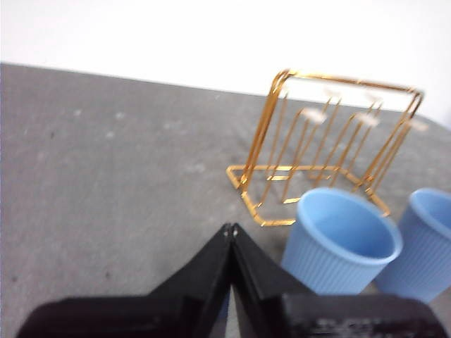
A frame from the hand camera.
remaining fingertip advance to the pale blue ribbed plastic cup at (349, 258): 7.9 cm
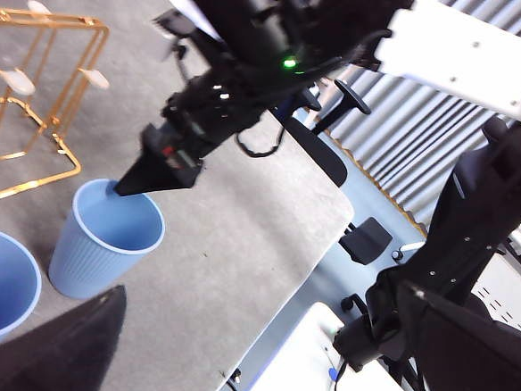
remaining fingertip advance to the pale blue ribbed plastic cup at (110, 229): 26.8 cm
